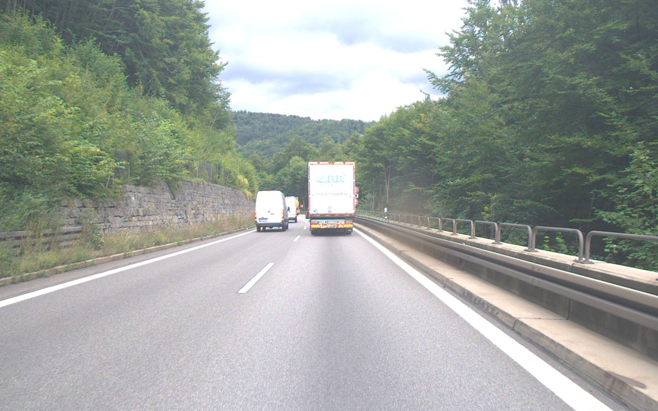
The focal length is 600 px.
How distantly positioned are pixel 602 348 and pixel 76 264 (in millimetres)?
12335

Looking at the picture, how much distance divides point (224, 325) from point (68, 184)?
36.8 ft

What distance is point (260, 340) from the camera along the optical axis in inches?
277

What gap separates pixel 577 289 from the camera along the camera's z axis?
7.23 m

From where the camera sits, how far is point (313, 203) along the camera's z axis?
32374 millimetres

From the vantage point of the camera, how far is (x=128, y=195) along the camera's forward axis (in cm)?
2327

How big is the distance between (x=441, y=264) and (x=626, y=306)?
9145 mm

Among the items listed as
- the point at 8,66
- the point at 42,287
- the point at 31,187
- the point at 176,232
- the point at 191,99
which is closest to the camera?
the point at 42,287

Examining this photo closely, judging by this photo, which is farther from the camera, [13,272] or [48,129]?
[48,129]

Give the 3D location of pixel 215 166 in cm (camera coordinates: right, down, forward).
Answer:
(-867, -279, 4626)

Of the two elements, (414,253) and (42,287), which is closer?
(42,287)

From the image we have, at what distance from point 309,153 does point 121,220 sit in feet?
41.7

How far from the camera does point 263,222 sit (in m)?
39.3

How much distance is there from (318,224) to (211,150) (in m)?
18.9

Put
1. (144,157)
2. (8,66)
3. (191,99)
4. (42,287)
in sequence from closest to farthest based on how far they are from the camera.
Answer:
1. (42,287)
2. (8,66)
3. (144,157)
4. (191,99)

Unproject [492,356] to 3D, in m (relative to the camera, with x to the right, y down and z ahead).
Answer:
(1.71, 1.50, 6.28)

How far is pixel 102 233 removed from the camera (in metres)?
17.9

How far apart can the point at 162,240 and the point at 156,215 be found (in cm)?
372

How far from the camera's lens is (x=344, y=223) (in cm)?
3249

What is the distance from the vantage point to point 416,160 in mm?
51240

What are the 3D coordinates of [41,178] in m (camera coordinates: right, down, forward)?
(-7.28, -0.66, 15.45)

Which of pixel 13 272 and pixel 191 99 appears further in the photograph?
pixel 191 99

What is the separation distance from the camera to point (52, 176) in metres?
16.3
